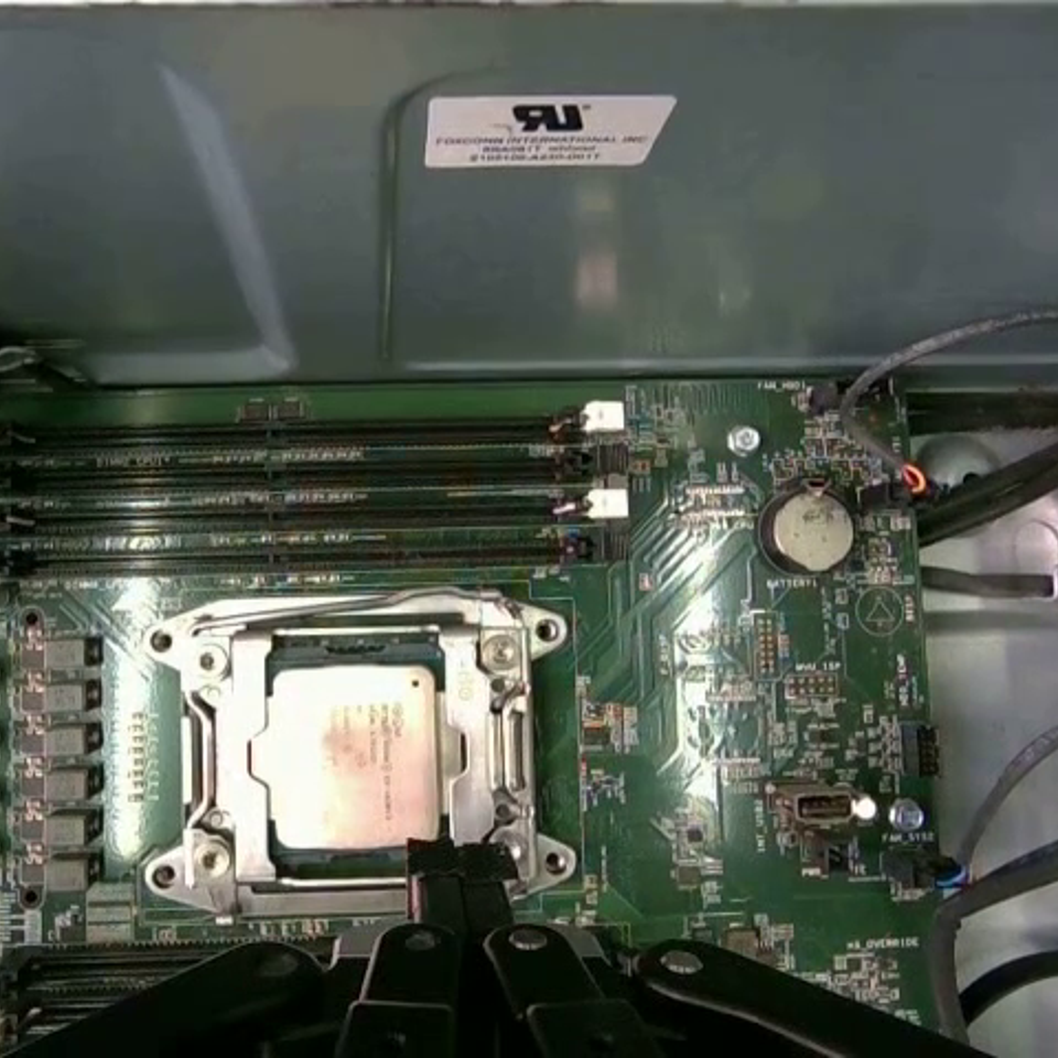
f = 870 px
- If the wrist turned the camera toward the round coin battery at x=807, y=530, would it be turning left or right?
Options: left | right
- right
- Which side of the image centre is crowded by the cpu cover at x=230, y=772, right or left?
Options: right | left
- left
